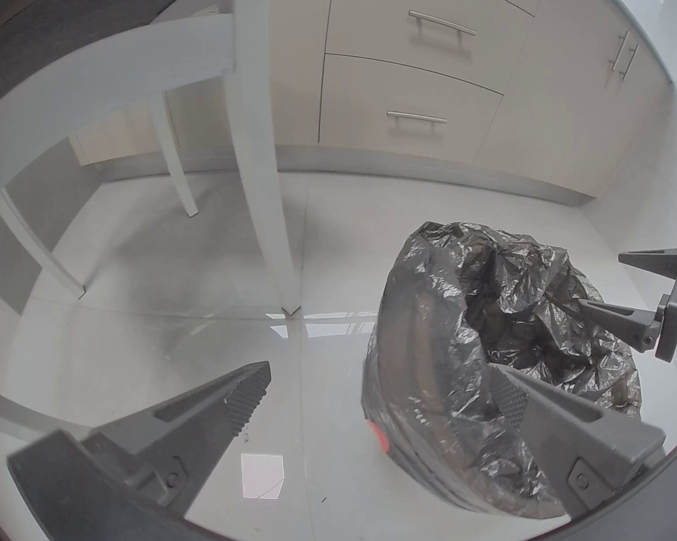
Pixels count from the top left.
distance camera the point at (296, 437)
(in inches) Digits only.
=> 11.3
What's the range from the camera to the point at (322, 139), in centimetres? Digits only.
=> 53.7
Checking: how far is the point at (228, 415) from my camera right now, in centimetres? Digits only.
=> 7.2
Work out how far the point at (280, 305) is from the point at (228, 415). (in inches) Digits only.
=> 13.5
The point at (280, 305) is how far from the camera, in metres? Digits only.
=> 0.410
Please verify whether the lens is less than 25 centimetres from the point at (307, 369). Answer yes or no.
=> no
